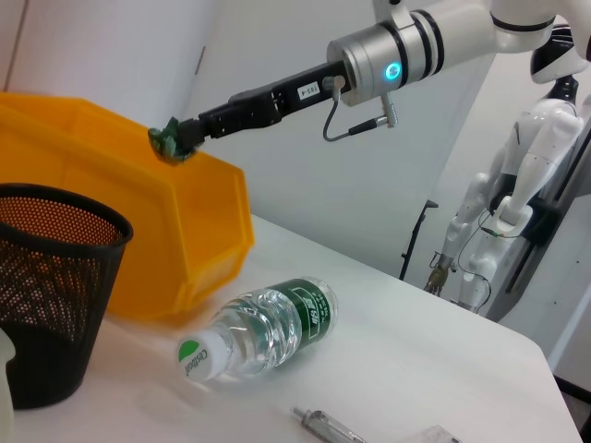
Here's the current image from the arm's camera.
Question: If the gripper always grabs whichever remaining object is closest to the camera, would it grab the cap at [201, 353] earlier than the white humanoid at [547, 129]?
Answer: yes

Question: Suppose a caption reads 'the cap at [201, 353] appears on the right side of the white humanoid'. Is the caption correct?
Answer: no

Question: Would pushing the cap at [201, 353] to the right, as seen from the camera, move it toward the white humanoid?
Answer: yes

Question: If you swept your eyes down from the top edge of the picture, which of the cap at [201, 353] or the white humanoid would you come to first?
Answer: the white humanoid

